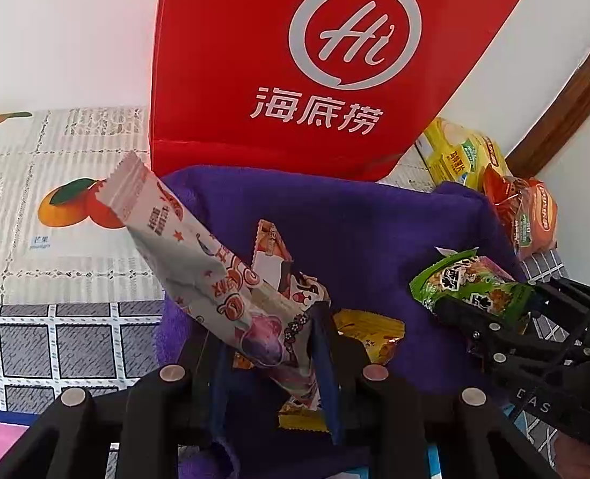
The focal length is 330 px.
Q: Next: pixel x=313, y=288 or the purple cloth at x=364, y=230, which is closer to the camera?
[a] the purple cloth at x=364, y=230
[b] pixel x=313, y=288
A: [b] pixel x=313, y=288
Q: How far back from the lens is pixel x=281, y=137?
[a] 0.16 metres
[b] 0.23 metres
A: [b] 0.23 metres
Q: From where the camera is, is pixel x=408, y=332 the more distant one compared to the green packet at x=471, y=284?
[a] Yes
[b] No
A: [a] Yes
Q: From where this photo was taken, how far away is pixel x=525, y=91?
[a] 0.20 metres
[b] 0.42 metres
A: [b] 0.42 metres
